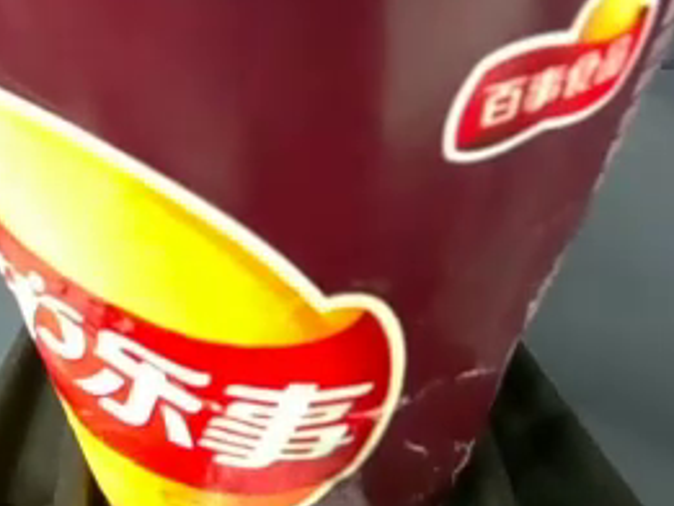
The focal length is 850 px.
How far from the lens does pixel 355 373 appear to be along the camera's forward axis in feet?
0.208

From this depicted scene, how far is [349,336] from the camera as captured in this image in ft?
0.198

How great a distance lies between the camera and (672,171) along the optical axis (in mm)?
335

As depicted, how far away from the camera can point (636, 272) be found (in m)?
0.303
